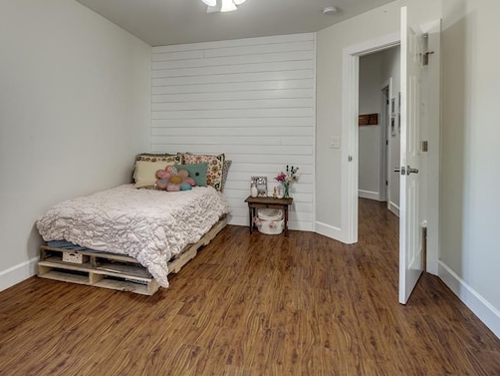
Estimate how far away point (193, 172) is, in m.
3.979
